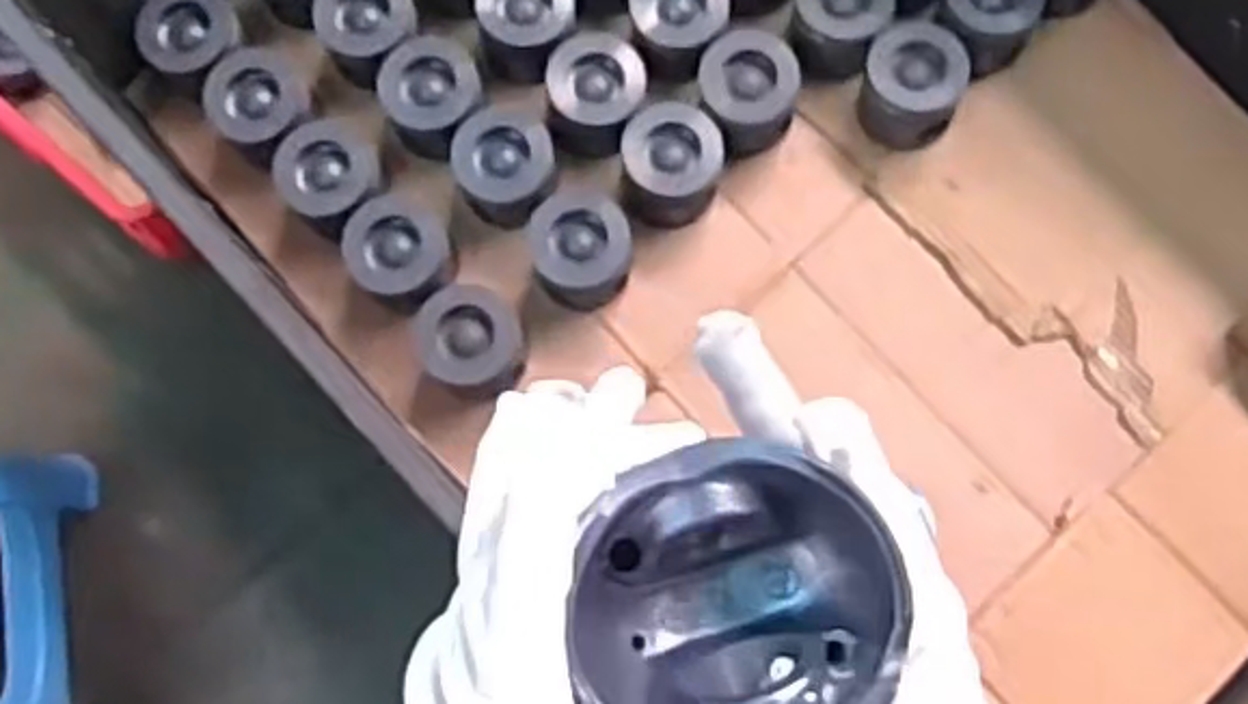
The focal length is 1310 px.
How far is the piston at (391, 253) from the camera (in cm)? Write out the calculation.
Opposite edges: (360, 206), (429, 295)
True size: about 9.7 cm
Size in pixels = sqrt((429 - 360)^2 + (295 - 206)^2) = 113 px
Distance from the camera = focal length * true size / size in pixels = 1310 * 9.7 / 113 = 112.5 cm
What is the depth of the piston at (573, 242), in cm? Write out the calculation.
Opposite edges: (580, 189), (580, 310)
True size: about 10.5 cm
Size in pixels = 310 - 189 = 121 px
Distance from the camera = focal length * true size / size in pixels = 1310 * 10.5 / 121 = 113.7 cm
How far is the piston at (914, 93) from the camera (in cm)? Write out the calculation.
Opposite edges: (913, 20), (913, 149)
True size: about 11.3 cm
Size in pixels = 149 - 20 = 129 px
Distance from the camera = focal length * true size / size in pixels = 1310 * 11.3 / 129 = 114.8 cm
